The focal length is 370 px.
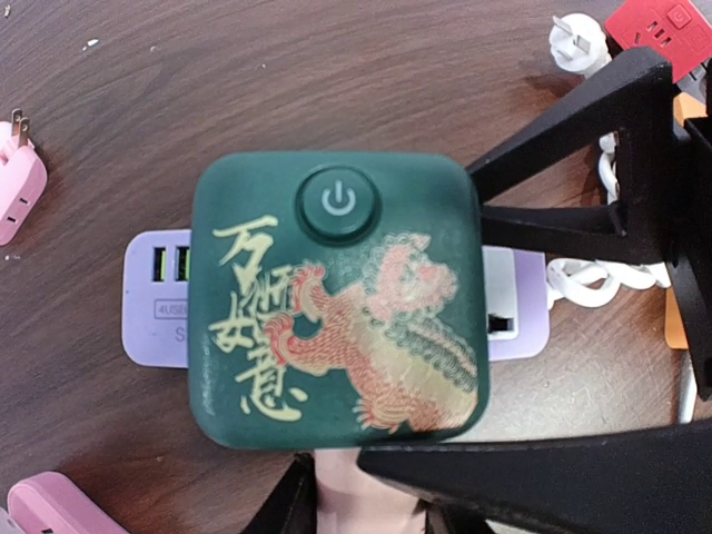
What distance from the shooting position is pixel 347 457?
7.4cm

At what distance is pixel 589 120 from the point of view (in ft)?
0.24

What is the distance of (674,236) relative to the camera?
84 millimetres

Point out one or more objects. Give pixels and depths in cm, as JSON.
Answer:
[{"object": "purple socket", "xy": [150, 300], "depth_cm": 11.8}, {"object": "dark green cube plug", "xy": [334, 300], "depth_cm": 6.2}]

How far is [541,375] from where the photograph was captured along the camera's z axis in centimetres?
15.7

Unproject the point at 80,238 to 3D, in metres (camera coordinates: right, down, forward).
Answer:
(-0.140, -0.019, 0.147)

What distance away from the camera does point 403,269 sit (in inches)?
2.55

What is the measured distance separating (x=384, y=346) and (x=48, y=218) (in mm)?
194

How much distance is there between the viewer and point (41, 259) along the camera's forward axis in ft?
0.47

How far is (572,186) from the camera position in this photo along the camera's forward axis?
172 mm

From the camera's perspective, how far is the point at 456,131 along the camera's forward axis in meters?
0.17

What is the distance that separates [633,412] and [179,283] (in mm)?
226

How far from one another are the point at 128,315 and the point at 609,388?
0.22m

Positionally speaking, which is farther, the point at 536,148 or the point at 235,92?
the point at 235,92

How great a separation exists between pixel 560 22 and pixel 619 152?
0.449 feet

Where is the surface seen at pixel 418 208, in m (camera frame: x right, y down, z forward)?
(0.010, -0.013, 0.067)

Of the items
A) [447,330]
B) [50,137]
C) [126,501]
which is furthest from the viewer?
[50,137]

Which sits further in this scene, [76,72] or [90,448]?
[76,72]
